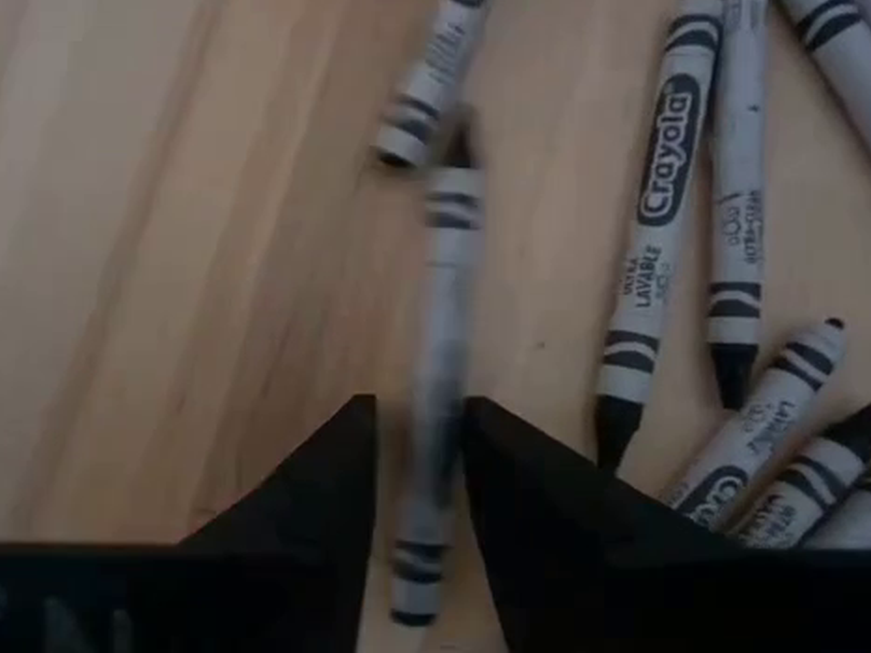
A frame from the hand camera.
The grey crayon at (836, 36) right of the gripper? Return a boolean.
true
Fingertips: closer than 14 cm to the silvery crayon at (823, 472)? Return a boolean.
true
Relative to the claw's center line in the wrist camera, how far up or down is the silvery-grey crayon at (694, 30)?
up by 6.7 cm
Which way is the silvery-grey crayon at (694, 30) from the fingertips, left or right, and how far?
right by 4.6 cm
To have my jaws aim straight at the grey crayon at (836, 36), which way in my camera view: up or down?
up
